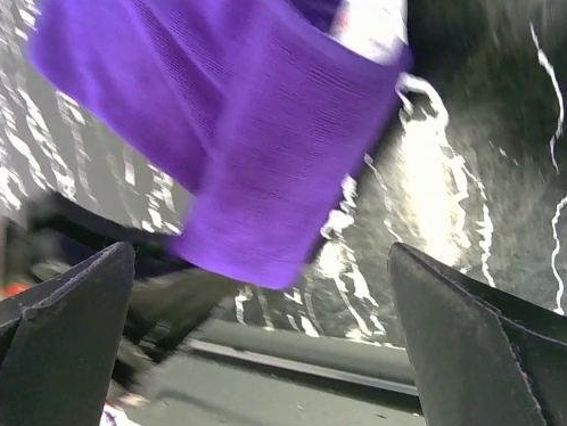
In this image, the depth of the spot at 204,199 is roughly 211 mm.
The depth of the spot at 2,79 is 400 mm.
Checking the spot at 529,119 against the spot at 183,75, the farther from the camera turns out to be the spot at 183,75.
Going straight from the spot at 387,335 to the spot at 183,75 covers 186 mm.
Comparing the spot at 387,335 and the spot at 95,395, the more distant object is the spot at 387,335.
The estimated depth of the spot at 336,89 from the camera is 172 mm.
